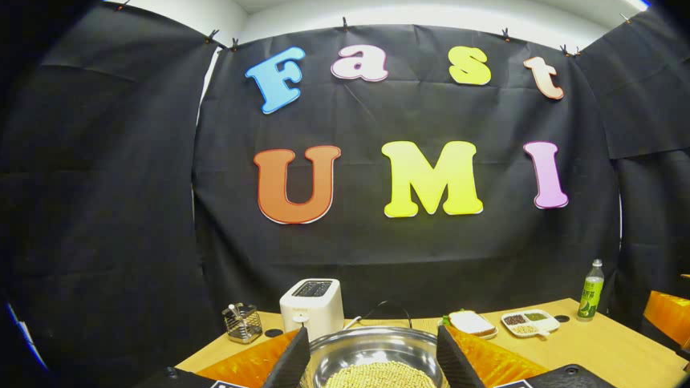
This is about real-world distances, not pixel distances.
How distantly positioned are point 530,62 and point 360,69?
0.813 meters

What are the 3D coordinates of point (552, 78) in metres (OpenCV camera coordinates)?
(0.933, -0.671, 0.796)

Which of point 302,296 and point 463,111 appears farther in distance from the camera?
point 463,111

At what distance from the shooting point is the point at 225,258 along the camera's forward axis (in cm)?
85.1

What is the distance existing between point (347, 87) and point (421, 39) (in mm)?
472

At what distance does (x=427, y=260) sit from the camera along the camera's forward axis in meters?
0.784

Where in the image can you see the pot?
(373, 370)

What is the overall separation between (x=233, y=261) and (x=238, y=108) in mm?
681

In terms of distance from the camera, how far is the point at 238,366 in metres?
0.082

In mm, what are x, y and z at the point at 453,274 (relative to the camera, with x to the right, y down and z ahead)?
(358, 302, 756)

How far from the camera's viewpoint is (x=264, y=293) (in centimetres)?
82.2

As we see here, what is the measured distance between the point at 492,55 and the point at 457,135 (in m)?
0.551

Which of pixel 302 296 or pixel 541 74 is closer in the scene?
pixel 302 296

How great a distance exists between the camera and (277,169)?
0.884 metres

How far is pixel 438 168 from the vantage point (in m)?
0.833

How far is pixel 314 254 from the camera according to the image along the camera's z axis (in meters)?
0.835

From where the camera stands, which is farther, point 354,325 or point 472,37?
point 472,37

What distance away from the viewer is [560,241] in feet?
2.212
